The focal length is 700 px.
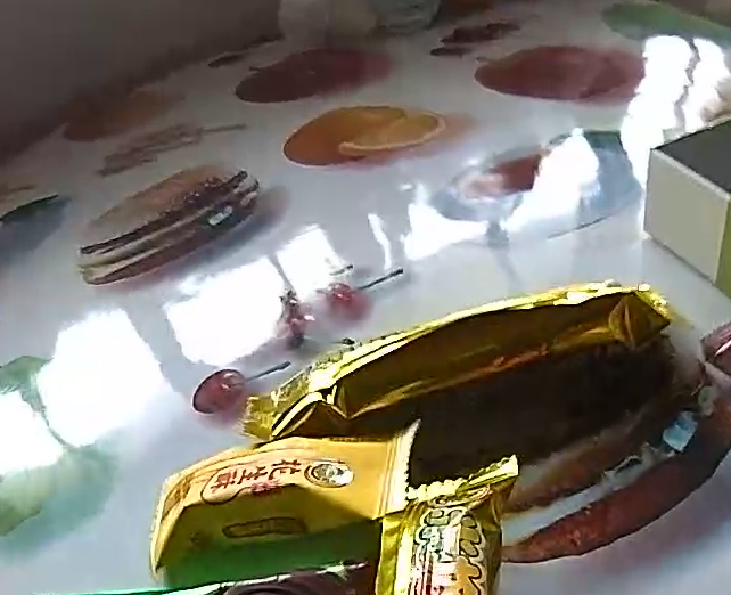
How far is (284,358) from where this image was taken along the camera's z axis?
9.25 inches

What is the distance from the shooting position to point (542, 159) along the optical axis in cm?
30.1

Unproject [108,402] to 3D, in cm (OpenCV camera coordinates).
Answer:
(-9.3, 3.4, 23.9)

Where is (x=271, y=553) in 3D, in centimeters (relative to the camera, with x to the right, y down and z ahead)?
(-2.4, 6.2, 16.4)

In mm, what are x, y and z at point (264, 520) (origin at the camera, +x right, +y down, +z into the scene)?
(-26, 55, 169)

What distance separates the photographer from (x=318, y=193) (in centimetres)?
31.3

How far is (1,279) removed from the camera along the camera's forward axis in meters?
0.330

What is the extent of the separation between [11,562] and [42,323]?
0.123m

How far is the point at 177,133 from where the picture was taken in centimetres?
40.6

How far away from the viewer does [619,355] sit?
0.656ft

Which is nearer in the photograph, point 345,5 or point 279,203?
point 279,203

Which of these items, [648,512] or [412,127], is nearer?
[648,512]

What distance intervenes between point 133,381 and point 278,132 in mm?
179

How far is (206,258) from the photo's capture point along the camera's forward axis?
29.3cm

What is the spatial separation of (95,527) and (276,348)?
0.085m

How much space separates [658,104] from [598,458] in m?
0.225

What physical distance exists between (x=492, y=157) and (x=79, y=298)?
19.2 centimetres

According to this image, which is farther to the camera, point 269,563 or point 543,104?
point 543,104

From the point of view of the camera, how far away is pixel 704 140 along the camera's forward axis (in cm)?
23.4

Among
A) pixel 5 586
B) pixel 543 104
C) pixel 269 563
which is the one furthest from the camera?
pixel 543 104

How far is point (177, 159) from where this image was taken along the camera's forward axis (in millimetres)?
378

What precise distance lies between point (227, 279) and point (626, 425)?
0.164 meters

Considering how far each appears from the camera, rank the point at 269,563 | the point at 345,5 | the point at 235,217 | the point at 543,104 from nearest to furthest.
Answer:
the point at 269,563, the point at 235,217, the point at 543,104, the point at 345,5
